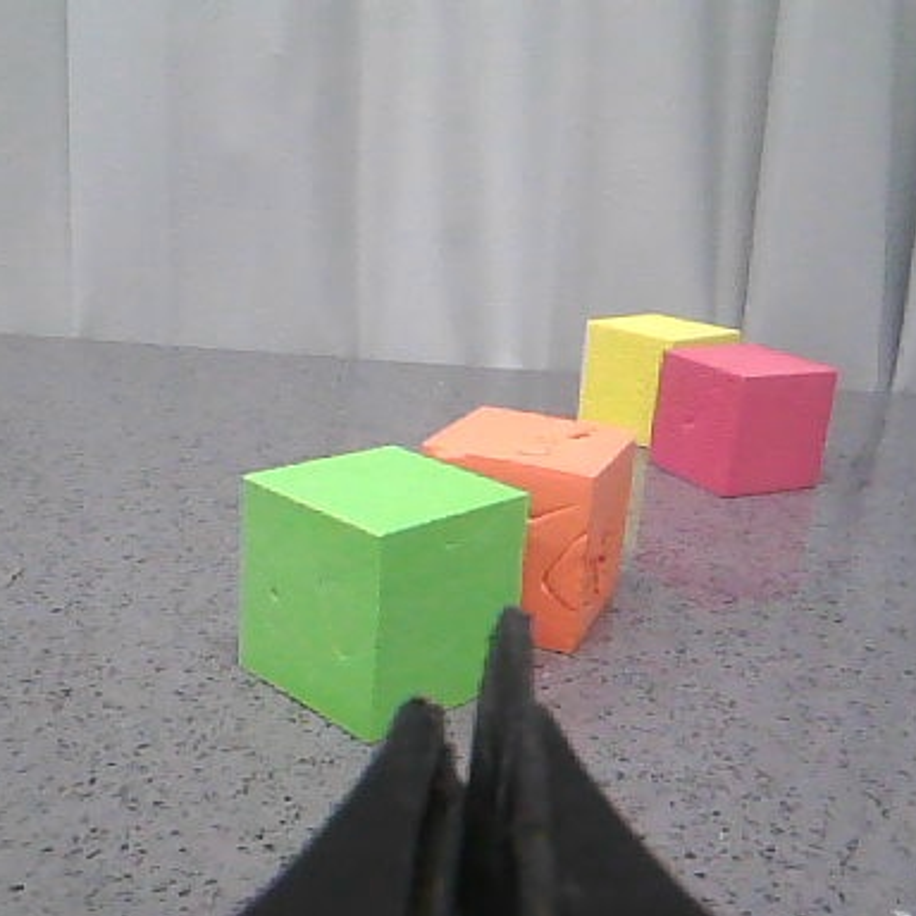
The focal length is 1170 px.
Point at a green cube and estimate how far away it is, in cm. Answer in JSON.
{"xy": [380, 554], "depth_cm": 30.3}
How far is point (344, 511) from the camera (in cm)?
31.4
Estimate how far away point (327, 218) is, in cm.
75.7
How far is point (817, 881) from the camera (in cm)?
28.0
